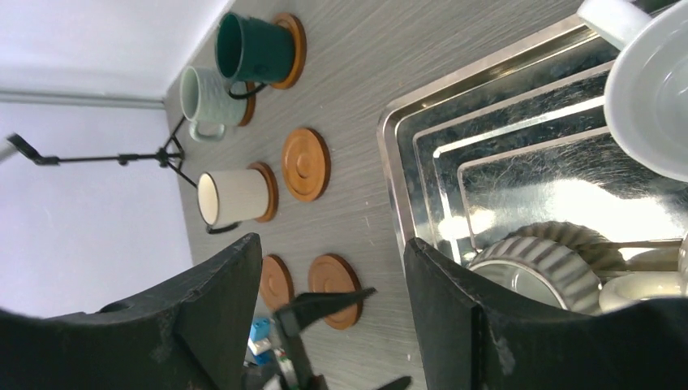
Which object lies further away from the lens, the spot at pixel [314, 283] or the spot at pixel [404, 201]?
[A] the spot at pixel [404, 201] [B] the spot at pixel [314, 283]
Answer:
B
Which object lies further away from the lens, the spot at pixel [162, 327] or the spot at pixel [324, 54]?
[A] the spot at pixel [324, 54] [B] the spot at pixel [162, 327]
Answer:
A
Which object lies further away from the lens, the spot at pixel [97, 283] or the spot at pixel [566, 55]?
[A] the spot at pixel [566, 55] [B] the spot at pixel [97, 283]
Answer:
B
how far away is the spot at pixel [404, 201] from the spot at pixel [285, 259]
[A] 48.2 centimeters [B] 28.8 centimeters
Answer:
B
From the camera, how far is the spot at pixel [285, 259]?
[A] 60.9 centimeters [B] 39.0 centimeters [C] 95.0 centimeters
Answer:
A
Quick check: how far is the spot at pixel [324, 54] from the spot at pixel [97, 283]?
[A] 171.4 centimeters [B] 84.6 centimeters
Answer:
B
